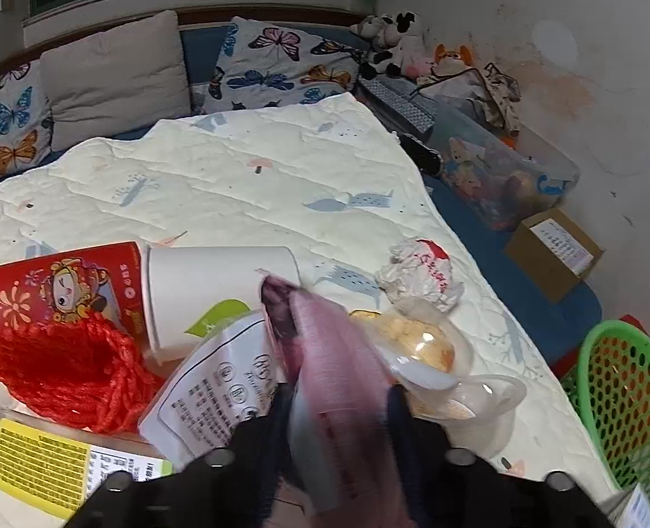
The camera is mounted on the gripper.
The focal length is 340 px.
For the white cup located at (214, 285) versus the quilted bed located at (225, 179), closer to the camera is the white cup.
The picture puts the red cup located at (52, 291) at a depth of 136 mm.
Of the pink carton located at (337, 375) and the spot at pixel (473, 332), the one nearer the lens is the pink carton located at (337, 375).
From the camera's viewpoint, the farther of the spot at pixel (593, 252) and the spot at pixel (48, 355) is the spot at pixel (593, 252).
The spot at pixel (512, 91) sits 938 mm from the camera.
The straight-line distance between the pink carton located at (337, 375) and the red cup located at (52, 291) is 151 mm.
